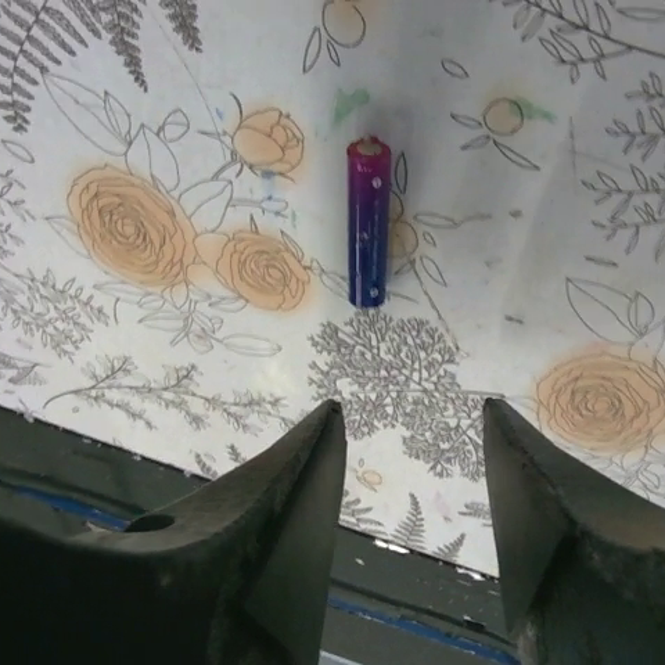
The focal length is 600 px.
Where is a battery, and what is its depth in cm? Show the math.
Pixel: (367, 222)
Edges: (369, 136), (369, 306)
Size in pixels = 306 − 136 = 170 px
Real size ≈ 4.3 cm
Distance from the camera = focal length × real size / size in pixels = 600 × 4.3 / 170 = 15.2 cm
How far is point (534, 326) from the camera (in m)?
0.163
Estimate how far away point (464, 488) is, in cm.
21.3
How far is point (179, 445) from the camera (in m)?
0.238
